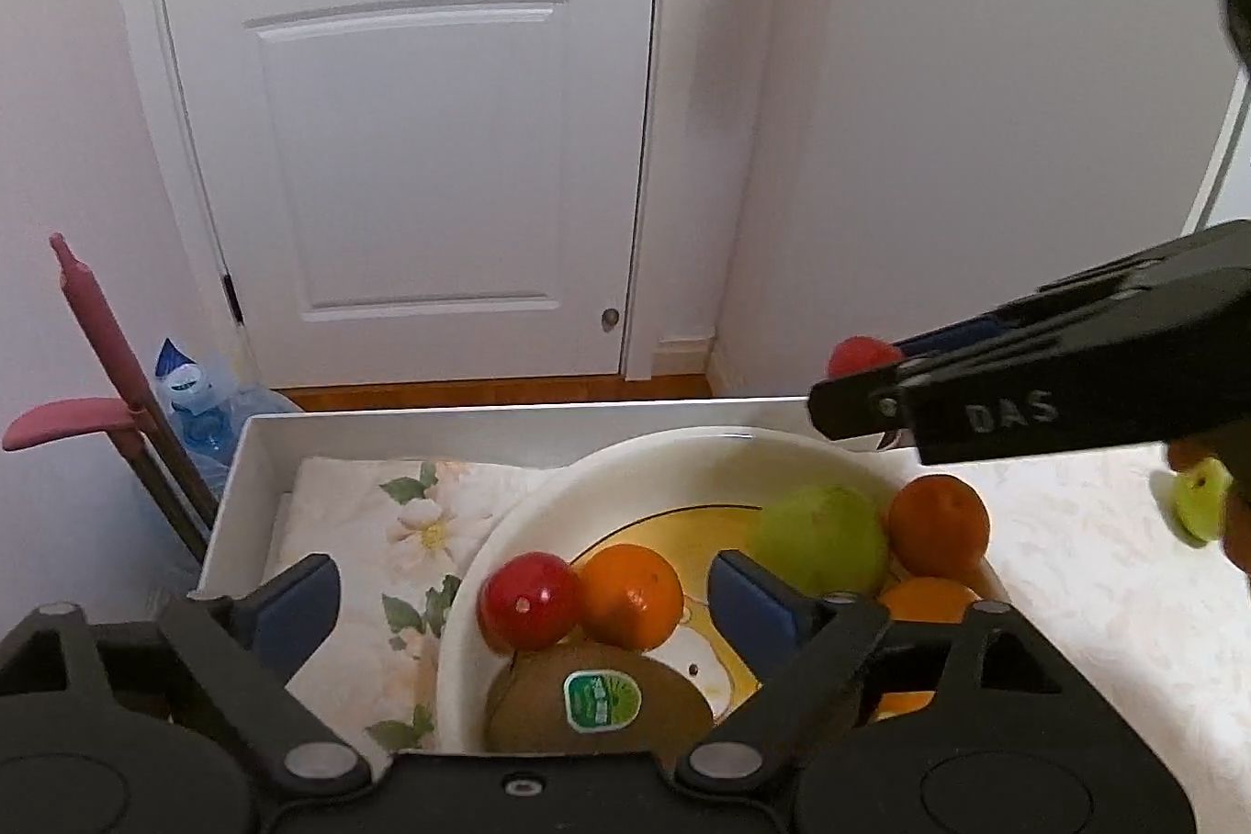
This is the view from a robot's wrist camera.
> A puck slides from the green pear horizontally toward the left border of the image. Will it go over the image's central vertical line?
yes
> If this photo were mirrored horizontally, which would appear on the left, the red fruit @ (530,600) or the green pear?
the green pear
